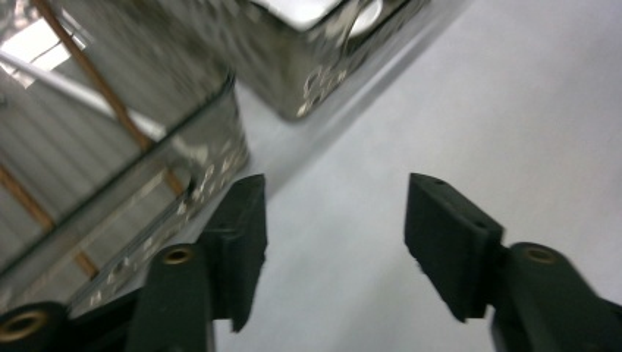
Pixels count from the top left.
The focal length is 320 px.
Question: Which is nearer to us in this shot, pixel (34, 194) or pixel (512, 140)?
a: pixel (512, 140)
b: pixel (34, 194)
Answer: b

Question: Which is at a greater distance from the camera, pixel (415, 266) or pixel (562, 90)?
a: pixel (415, 266)
b: pixel (562, 90)
Answer: b

Question: If I'm looking through this camera, how far away is pixel (94, 141)?
a: 76cm
b: 37cm
c: 18cm
Answer: c

Question: From where this photo was taken, how far away is pixel (304, 27)?
a: 12cm
b: 21cm
Answer: a

